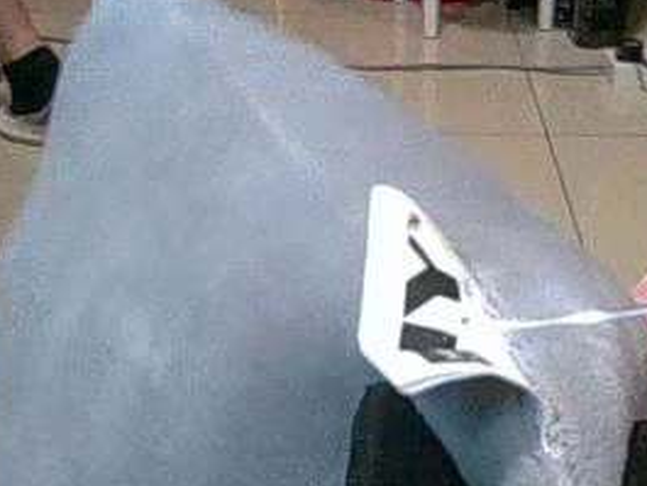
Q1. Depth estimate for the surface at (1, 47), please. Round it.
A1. 1.41 meters

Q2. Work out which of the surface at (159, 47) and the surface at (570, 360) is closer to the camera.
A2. the surface at (570, 360)

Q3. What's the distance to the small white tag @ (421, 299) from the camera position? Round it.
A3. 0.07 meters

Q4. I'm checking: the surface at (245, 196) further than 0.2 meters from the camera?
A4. no

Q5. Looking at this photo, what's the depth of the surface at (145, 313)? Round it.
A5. 0.14 meters

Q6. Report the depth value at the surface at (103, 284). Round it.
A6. 0.16 meters

